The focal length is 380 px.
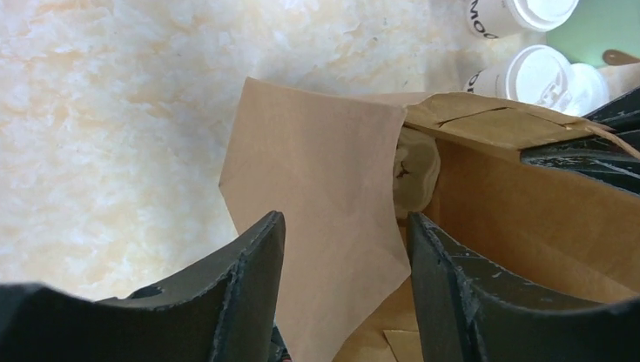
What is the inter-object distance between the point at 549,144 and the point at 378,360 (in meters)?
0.14

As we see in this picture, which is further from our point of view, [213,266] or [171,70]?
[171,70]

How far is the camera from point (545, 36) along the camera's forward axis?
0.52 metres

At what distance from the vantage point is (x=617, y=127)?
0.15 m

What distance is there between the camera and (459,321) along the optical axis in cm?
8.0

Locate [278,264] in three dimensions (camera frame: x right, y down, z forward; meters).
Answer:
(-0.015, 0.030, 0.137)

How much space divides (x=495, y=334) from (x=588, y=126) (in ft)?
0.48

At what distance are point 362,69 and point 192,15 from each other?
8.23 inches

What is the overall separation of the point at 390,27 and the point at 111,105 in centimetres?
34.5

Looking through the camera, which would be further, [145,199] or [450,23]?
[450,23]

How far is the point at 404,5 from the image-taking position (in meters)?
0.47

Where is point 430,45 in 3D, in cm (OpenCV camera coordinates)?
(14.7, -18.0, 48.6)

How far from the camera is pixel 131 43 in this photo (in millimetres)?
424

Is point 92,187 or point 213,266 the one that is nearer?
point 213,266

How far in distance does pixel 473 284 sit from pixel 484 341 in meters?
0.01

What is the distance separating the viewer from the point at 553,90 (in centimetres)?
39.7

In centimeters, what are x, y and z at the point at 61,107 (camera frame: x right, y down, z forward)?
(-27.9, -8.0, 42.0)

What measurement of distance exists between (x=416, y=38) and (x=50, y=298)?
0.51 metres

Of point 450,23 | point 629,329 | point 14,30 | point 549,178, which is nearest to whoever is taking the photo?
point 629,329

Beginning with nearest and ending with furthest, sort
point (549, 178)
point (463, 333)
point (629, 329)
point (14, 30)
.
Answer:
point (629, 329) → point (463, 333) → point (549, 178) → point (14, 30)

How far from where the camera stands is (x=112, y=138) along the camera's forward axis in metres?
0.43

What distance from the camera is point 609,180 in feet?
0.57

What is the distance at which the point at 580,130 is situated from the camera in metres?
0.17
